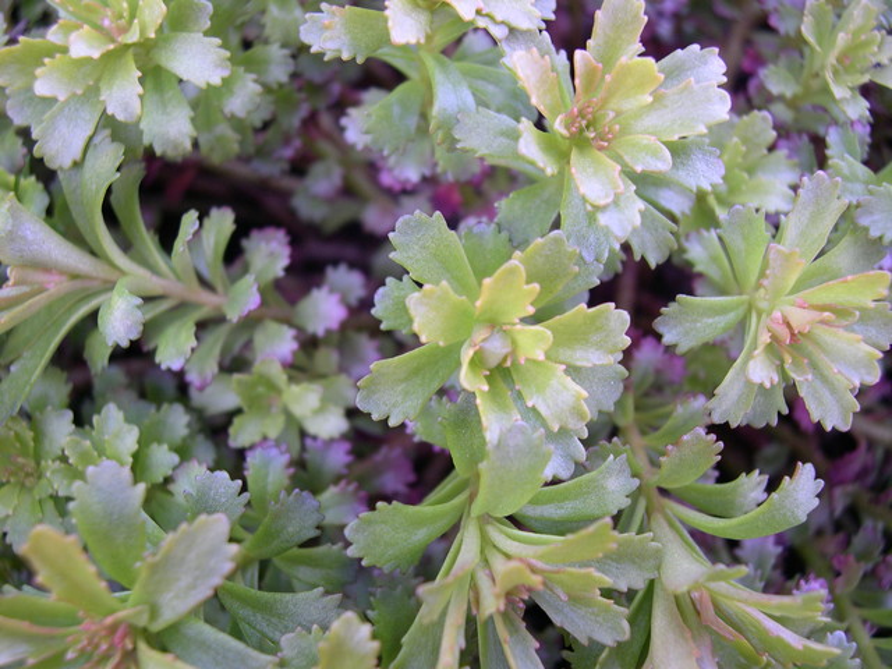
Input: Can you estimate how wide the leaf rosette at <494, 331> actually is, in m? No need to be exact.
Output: about 0.04 m
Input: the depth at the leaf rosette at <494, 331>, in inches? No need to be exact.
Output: about 7 in
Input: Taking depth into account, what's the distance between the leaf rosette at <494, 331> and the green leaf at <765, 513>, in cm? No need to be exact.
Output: about 5 cm
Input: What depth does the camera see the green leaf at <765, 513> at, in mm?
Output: about 179 mm
